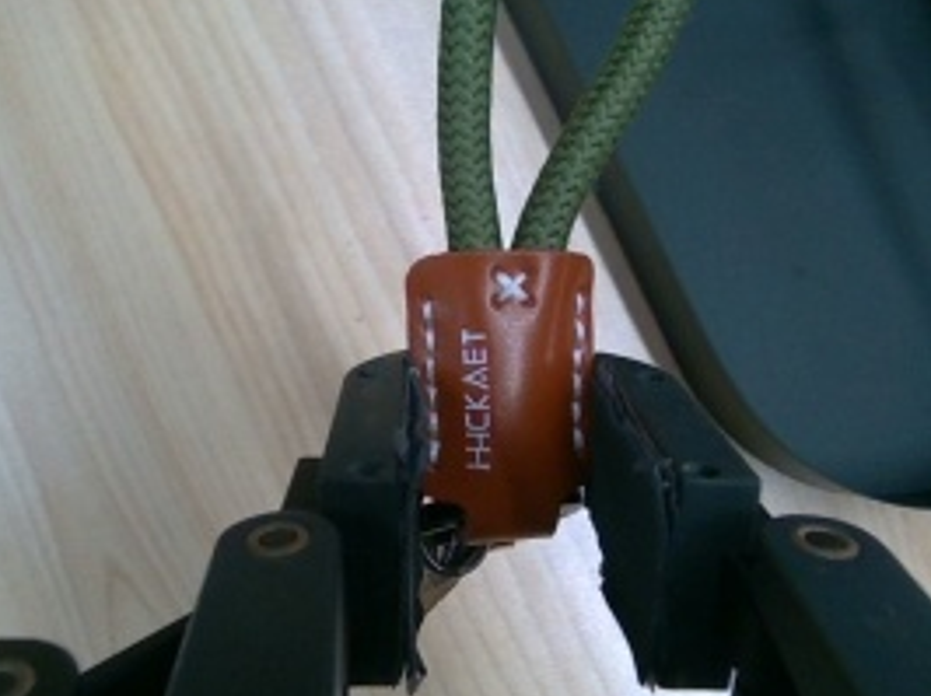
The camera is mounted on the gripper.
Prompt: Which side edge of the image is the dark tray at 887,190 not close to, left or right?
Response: left

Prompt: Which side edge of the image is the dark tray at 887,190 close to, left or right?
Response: right

